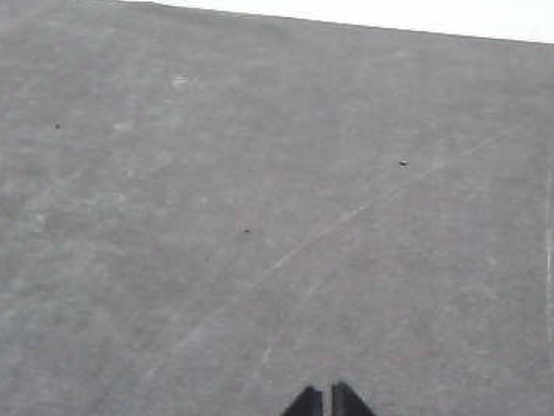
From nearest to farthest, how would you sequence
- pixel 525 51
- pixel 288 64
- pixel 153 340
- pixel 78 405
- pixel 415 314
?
1. pixel 78 405
2. pixel 153 340
3. pixel 415 314
4. pixel 288 64
5. pixel 525 51

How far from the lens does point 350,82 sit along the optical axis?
56.8 centimetres

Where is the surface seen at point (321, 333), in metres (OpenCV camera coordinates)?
(0.019, 0.056, 0.307)

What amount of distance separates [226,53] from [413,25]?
201mm

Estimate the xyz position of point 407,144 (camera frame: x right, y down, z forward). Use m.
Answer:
(0.089, -0.043, 0.476)

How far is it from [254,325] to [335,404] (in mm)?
184

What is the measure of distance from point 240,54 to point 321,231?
27.5 cm

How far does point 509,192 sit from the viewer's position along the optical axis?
1.391ft

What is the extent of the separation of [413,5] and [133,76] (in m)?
0.29

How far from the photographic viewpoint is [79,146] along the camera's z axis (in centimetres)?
44.9

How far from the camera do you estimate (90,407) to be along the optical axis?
0.872 feet

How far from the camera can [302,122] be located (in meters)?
0.50

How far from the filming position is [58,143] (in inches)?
17.70

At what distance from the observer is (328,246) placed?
1.198 feet

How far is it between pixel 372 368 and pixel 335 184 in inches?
6.15

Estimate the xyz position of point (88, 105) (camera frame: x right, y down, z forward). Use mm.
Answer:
(-130, -70, 501)

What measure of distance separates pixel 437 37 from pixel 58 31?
0.35 metres

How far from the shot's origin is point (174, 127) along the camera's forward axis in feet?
1.57

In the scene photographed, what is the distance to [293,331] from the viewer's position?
0.31m

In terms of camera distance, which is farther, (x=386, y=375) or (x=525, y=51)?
(x=525, y=51)

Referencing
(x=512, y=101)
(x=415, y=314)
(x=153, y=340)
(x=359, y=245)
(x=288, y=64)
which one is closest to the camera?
(x=153, y=340)

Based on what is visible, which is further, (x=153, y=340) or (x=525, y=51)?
(x=525, y=51)
